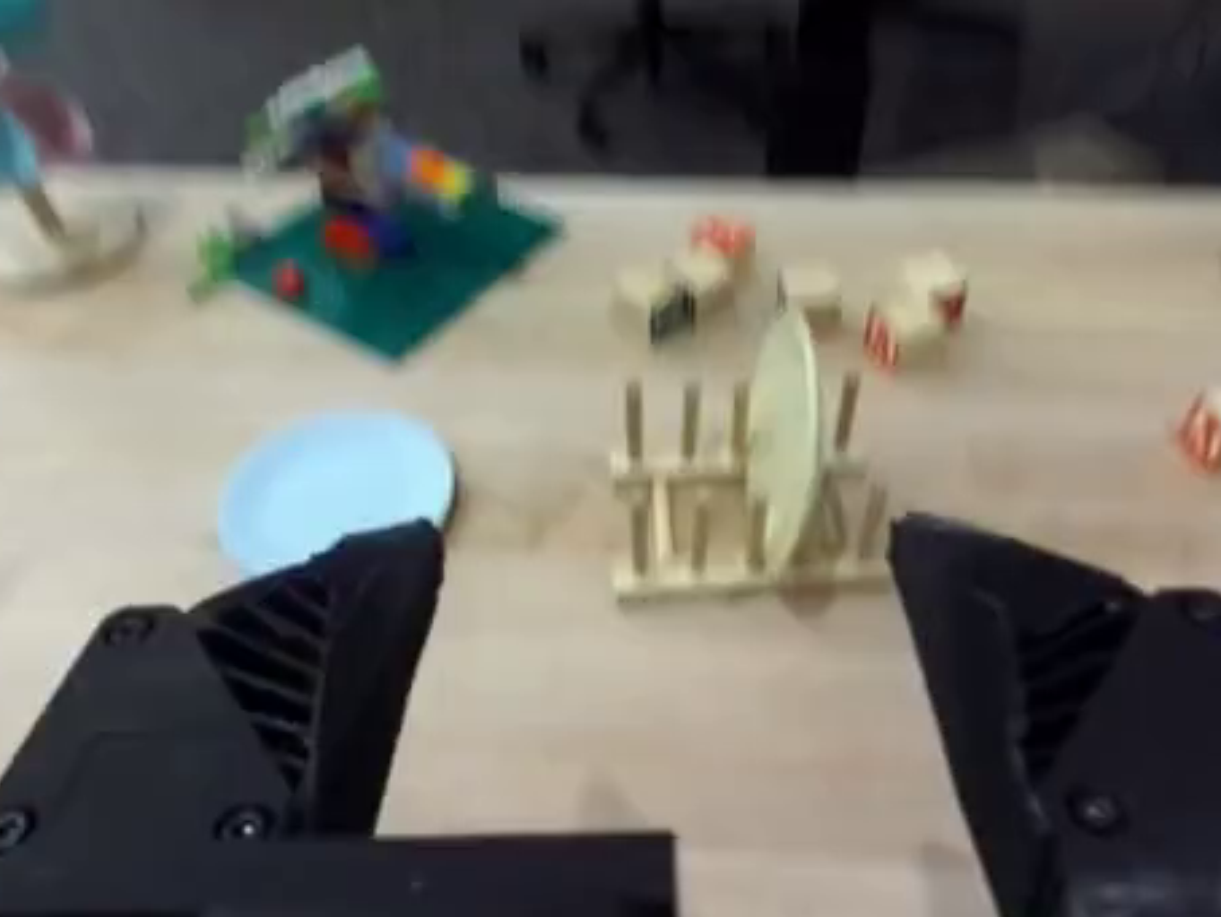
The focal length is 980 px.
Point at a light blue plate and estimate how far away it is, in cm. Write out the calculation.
Position in the image: (353, 471)
Opposite edges: (221, 513), (447, 453)
Size in pixels = sqrt((447 - 221)^2 + (513 - 453)^2) = 234 px
Real size: about 11.2 cm
Distance from the camera = focal length * real size / size in pixels = 980 * 11.2 / 234 = 46.9 cm
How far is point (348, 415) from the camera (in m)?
0.522
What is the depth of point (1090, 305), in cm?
58.1
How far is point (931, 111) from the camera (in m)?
2.353
